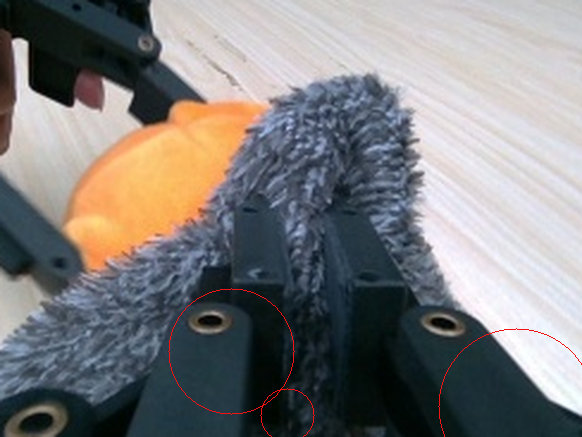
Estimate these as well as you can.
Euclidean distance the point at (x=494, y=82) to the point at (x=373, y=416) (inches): 14.2
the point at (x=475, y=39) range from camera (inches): 17.1
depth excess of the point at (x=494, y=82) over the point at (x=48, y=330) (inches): 11.7
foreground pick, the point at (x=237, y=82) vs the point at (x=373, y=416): point at (x=373, y=416)
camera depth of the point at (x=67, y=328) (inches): 3.5
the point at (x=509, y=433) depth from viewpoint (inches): 2.1
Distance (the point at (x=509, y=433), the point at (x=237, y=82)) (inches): 14.6
